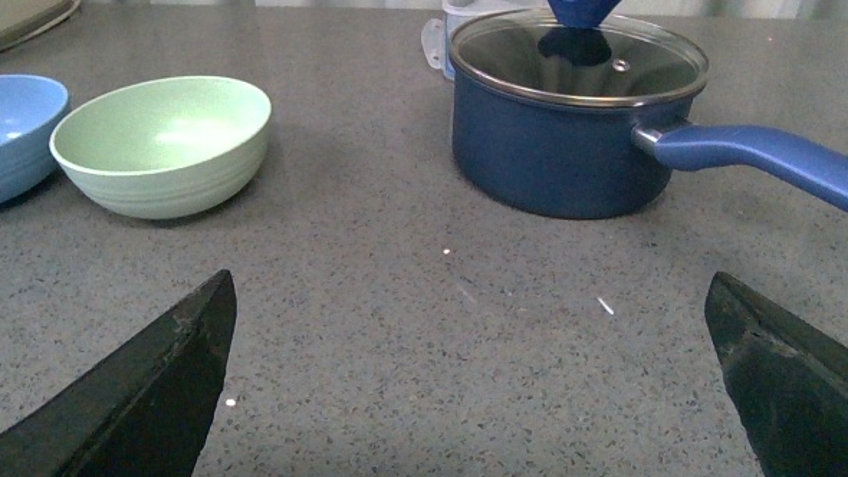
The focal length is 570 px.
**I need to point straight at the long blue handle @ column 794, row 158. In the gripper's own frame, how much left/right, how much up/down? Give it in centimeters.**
16.5 cm to the right / 6.0 cm down.

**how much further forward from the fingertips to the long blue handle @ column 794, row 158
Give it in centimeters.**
About 14.8 cm.

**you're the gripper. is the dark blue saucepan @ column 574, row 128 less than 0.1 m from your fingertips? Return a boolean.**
False

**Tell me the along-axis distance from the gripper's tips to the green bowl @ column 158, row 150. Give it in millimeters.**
About 291 mm.

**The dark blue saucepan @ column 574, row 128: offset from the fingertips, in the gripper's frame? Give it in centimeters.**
8.4 cm to the right / 8.1 cm down / 22.0 cm forward.

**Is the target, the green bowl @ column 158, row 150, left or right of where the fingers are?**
Left.

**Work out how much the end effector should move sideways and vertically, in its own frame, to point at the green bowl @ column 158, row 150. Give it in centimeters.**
19.7 cm to the left / 13.6 cm down.

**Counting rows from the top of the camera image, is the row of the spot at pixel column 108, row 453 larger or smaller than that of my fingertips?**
Larger.

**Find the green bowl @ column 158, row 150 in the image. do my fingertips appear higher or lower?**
Lower.

